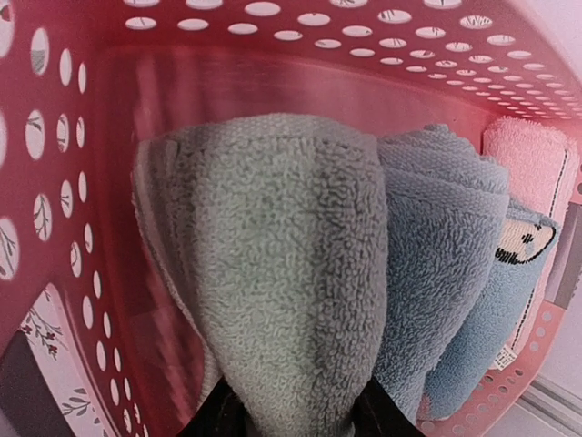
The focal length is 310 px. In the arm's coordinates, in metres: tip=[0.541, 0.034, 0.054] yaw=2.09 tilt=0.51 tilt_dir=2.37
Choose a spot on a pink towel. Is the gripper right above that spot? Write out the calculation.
Pink towel: at (540, 158)
Spot straight below the gripper: (249, 313)
Error right in the image ≈ 0.155 m
Error up in the image ≈ 0.066 m
Image right, in the arm's axes = (cos(yaw), sin(yaw)) = (cos(2.09), sin(2.09)) = (-0.496, 0.868)
Image up, in the arm's axes = (-sin(yaw), cos(yaw)) = (-0.868, -0.496)
Move = error right × image right + error up × image up = 0.155 × (-0.496, 0.868) + 0.066 × (-0.868, -0.496) = (-0.134, 0.102) m
Goal = tip + move = (0.541, 0.034) + (-0.134, 0.102) = (0.407, 0.136) m
Distance to move = √((-0.134)² + 0.102²) = 0.168 m
Lined up (within 0.02 m)? 0.168 ≥ 0.02, so no
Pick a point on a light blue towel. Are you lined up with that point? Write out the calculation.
Light blue towel: at (530, 234)
Spot straight below the gripper: (249, 313)
Error right in the image ≈ 0.100 m
Error up in the image ≈ 0.037 m
Image right, in the arm's axes = (cos(yaw), sin(yaw)) = (cos(2.09), sin(2.09)) = (-0.496, 0.868)
Image up, in the arm's axes = (-sin(yaw), cos(yaw)) = (-0.868, -0.496)
Move = error right × image right + error up × image up = 0.100 × (-0.496, 0.868) + 0.037 × (-0.868, -0.496) = (-0.082, 0.068) m
Goal = tip + move = (0.541, 0.034) + (-0.082, 0.068) = (0.459, 0.102) m
Distance to move = √((-0.082)² + 0.068²) = 0.107 m
Lined up (within 0.02 m)? 0.107 ≥ 0.02, so no
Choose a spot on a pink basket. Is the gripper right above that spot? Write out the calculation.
Pink basket: at (102, 75)
Spot straight below the gripper: (249, 313)
Error right in the image ≈ -0.045 m
Error up in the image ≈ 0.098 m
Image right, in the arm's axes = (cos(yaw), sin(yaw)) = (cos(2.09), sin(2.09)) = (-0.496, 0.868)
Image up, in the arm's axes = (-sin(yaw), cos(yaw)) = (-0.868, -0.496)
Move = error right × image right + error up × image up = -0.045 × (-0.496, 0.868) + 0.098 × (-0.868, -0.496) = (-0.063, -0.088) m
Goal = tip + move = (0.541, 0.034) + (-0.063, -0.088) = (0.478, -0.054) m
Distance to move = √((-0.063)² + (-0.088)²) = 0.108 m
Lined up (within 0.02 m)? 0.108 ≥ 0.02, so no
